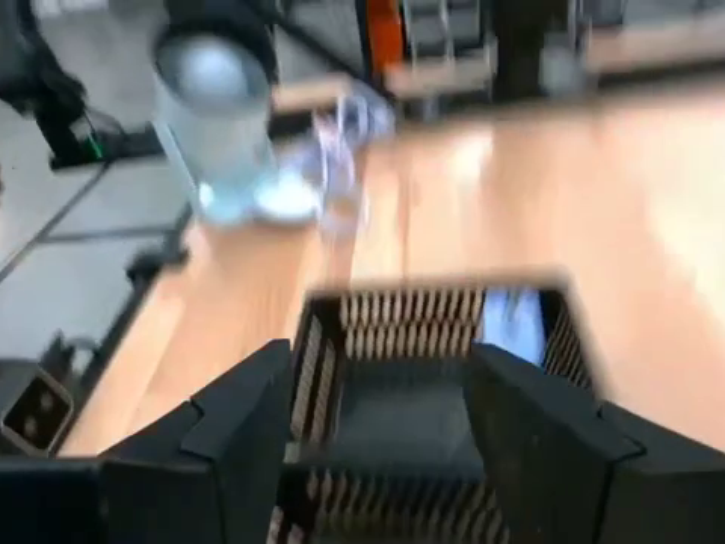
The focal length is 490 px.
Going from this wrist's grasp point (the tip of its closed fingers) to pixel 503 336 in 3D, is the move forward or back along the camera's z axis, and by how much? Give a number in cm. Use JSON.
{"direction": "forward", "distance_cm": 14.4}

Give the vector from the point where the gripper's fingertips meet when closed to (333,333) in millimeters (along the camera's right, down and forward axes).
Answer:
(-23, 21, 209)

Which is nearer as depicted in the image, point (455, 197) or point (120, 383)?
point (120, 383)

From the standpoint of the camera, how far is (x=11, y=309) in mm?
1794

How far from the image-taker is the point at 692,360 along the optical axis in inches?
11.55

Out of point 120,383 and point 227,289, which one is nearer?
point 120,383

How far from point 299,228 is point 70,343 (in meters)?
0.21

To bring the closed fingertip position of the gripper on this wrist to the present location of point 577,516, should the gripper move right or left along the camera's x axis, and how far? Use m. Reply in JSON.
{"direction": "right", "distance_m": 0.026}

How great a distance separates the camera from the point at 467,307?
29.9 centimetres

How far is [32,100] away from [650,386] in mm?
713

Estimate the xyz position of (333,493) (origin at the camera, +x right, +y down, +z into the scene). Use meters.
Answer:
(-0.014, 0.105, 0.231)

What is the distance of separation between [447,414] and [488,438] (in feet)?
0.66

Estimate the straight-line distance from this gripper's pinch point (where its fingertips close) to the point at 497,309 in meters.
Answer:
0.17

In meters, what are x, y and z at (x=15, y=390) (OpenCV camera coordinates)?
(-0.213, 0.073, 0.283)

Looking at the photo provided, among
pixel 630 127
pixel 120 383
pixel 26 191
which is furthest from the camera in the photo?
pixel 26 191

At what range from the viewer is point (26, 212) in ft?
8.04

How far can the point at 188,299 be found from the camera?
0.40 metres

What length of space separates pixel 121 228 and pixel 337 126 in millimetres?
1947

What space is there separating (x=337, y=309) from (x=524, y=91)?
399 mm

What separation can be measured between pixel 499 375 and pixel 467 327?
0.732 ft

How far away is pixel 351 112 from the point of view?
0.57 meters

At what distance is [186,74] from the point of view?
400 millimetres

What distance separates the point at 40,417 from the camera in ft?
0.96

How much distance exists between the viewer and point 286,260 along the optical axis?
1.395ft

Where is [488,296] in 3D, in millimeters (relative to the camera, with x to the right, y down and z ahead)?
(72, 14, 287)

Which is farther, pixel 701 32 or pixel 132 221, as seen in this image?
pixel 132 221

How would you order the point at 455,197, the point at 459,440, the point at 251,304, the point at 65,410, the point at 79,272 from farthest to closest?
the point at 79,272
the point at 455,197
the point at 251,304
the point at 65,410
the point at 459,440
